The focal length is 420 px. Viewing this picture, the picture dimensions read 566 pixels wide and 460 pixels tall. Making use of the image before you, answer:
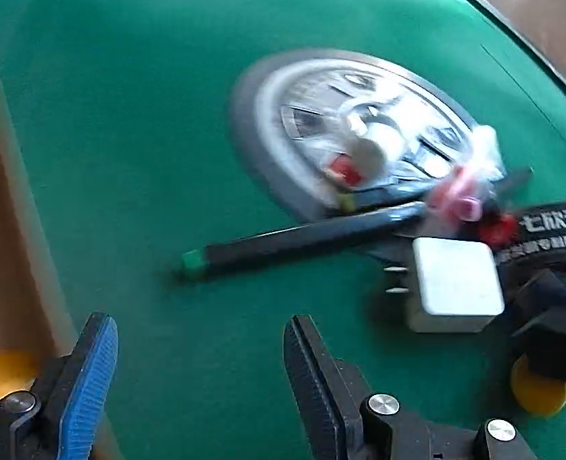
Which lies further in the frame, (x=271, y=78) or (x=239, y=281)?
(x=271, y=78)

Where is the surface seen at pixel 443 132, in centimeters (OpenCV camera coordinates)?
(13.8, -8.0, 32.6)

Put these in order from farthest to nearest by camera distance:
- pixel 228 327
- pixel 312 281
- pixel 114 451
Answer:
pixel 312 281, pixel 228 327, pixel 114 451

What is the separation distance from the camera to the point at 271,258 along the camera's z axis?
0.693 feet

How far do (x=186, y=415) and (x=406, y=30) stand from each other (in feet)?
1.538

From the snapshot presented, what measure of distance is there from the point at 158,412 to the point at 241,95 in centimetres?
22.5

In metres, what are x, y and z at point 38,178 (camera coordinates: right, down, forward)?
(-0.144, -0.031, 0.215)

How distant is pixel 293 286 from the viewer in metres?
0.211

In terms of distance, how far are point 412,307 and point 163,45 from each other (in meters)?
0.284

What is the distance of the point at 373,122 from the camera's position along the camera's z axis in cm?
25.7

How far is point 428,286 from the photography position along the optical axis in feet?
0.654

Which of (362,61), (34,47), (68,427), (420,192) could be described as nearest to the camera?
(68,427)

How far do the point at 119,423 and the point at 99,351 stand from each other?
8.3 centimetres

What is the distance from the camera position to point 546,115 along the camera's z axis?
16.38 inches

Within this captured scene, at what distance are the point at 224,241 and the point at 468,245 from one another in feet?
0.443

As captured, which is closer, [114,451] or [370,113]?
[114,451]

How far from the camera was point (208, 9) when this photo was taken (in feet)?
1.243

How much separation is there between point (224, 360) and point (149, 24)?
315 mm

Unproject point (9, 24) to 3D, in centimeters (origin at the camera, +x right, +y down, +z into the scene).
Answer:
(-26.6, -21.4, 31.7)

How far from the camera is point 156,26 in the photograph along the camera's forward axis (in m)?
0.342

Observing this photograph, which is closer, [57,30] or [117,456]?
[117,456]

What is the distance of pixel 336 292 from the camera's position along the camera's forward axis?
0.215 metres

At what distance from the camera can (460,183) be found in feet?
0.767
